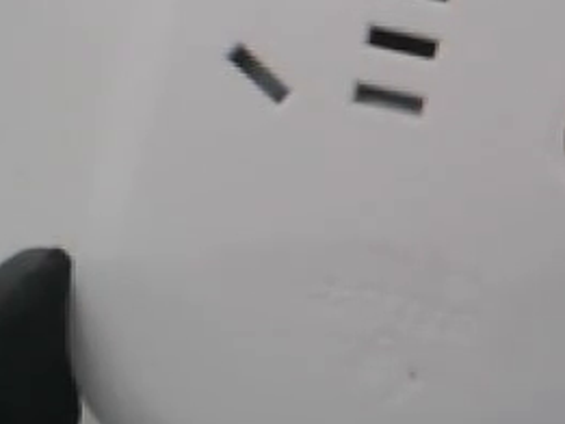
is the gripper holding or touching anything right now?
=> Nothing clearly held
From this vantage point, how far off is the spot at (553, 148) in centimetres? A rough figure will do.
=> Approximately 11 centimetres.
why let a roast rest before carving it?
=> Resting lets the juices settle, so less runs out when you cut it.
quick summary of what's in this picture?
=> A blurry close-up of a smooth pale grey-white surface with a few short dark bars or slots near the top and a dark rounded shape at the lower left edge.
